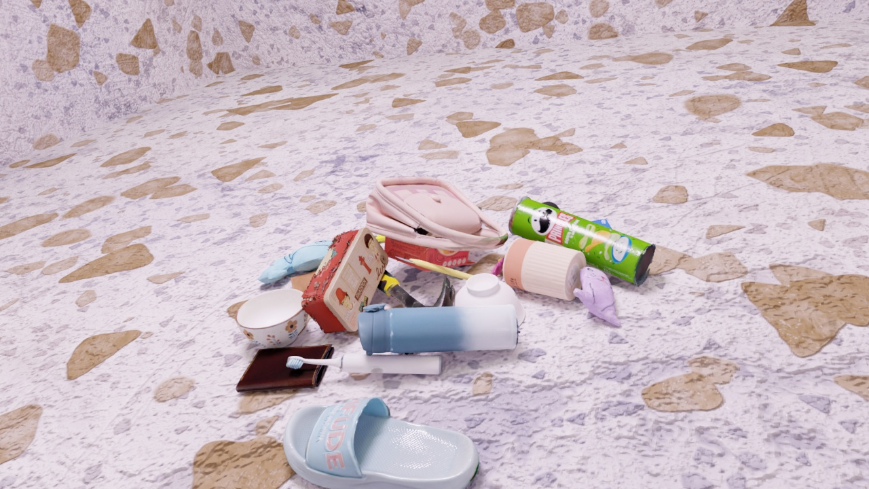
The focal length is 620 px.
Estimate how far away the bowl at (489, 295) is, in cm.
95.0
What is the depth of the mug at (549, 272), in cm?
99.4
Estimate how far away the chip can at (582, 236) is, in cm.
102.0
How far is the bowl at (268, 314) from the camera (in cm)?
98.9
